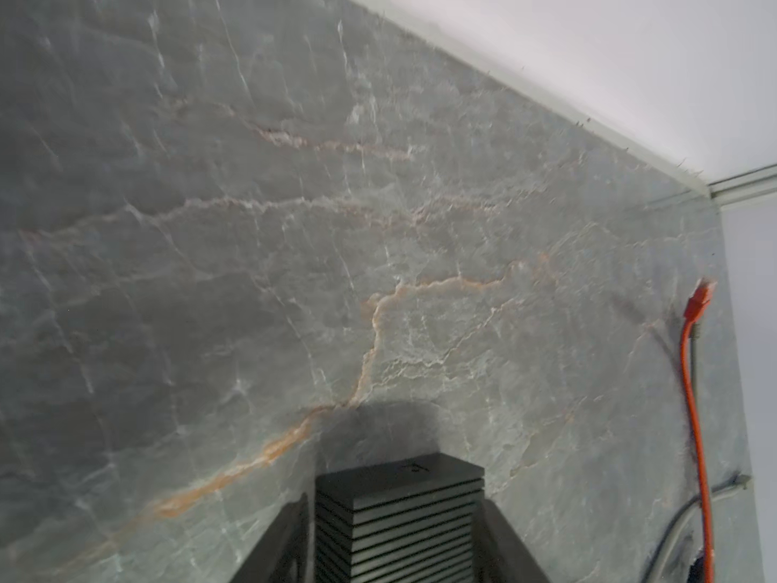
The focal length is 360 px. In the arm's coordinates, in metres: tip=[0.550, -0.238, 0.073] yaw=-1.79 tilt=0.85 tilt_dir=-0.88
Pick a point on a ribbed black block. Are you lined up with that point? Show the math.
Ribbed black block: pixel (397, 536)
Where the gripper would land if lowered vertically: (299, 482)
Error right in the picture ~ 0.025 m
Error up in the picture ~ -0.014 m
Picture right, in the arm's axes = (cos(yaw), sin(yaw)) = (cos(-1.79), sin(-1.79)) = (-0.217, -0.976)
Picture up, in the arm's axes = (-sin(yaw), cos(yaw)) = (0.976, -0.217)
Move = error right * picture right + error up * picture up = 0.025 * (-0.217, -0.976) + (-0.014) * (0.976, -0.217) = (-0.019, -0.021) m
Goal = tip + move = (0.550, -0.238) + (-0.019, -0.021) = (0.531, -0.259) m
Distance to move = sqrt((-0.019)**2 + (-0.021)**2) = 0.028 m
Lined up (within 0.02 m)? 0.028 >= 0.02, so no
